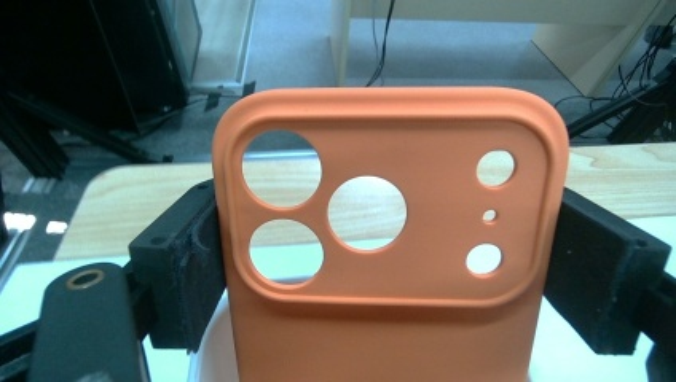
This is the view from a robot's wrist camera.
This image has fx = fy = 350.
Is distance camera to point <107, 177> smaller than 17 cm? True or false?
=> False
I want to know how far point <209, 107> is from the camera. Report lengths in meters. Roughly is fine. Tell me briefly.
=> The camera is separated from point <209, 107> by 1.38 m.
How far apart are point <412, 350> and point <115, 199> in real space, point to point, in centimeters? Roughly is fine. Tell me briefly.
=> Going straight from point <412, 350> to point <115, 199> covers 28 cm.
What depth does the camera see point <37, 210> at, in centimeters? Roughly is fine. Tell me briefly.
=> Point <37, 210> is at a depth of 101 cm.
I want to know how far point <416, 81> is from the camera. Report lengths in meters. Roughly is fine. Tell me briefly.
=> Along the camera's viewing axis, point <416, 81> is 1.63 m out.
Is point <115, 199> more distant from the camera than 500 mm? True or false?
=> False
